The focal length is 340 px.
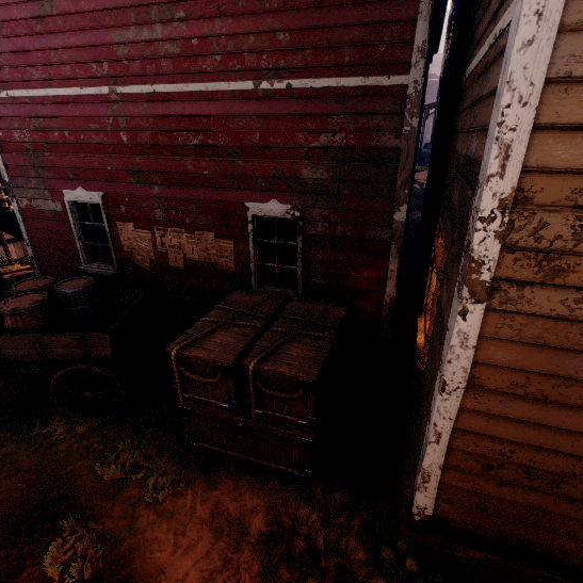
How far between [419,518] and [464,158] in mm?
3413

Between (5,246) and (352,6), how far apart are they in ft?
45.1

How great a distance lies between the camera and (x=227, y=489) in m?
4.67

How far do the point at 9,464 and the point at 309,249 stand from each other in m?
5.47

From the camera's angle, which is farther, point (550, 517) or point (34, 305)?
point (34, 305)

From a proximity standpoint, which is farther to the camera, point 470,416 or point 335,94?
point 335,94

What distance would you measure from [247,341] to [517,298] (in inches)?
132

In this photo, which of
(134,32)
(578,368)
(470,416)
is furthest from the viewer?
(134,32)

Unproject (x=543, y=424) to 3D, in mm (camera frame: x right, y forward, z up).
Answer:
(1835, 2419, -969)

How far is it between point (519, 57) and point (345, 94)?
3.28 metres

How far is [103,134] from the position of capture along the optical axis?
20.0 feet

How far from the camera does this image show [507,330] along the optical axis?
2227 mm

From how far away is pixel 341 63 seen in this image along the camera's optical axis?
14.5ft

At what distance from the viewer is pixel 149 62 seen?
530cm

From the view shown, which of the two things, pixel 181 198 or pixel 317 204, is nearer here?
pixel 317 204

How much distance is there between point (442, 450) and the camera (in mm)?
2762

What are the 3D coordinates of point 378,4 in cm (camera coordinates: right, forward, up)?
(106, 406, 346)

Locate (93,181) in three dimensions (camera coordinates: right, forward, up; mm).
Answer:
(-3733, 6585, 2078)

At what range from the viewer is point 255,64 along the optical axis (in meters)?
4.79

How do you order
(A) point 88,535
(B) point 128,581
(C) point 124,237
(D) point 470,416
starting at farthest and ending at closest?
(C) point 124,237, (A) point 88,535, (B) point 128,581, (D) point 470,416

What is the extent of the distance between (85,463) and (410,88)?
6.83 metres

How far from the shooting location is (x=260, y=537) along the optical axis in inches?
154

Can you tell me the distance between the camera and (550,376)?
226 centimetres
